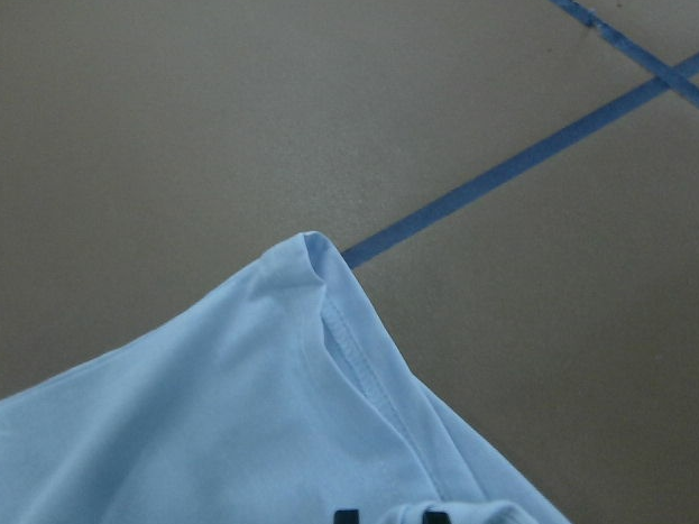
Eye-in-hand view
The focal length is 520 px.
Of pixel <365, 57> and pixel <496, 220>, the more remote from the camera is pixel <365, 57>.
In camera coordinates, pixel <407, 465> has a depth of 0.184 meters.
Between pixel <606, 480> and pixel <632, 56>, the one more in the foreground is pixel <606, 480>.
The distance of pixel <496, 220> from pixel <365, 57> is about 0.132 meters.
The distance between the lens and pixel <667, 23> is 0.289 meters.
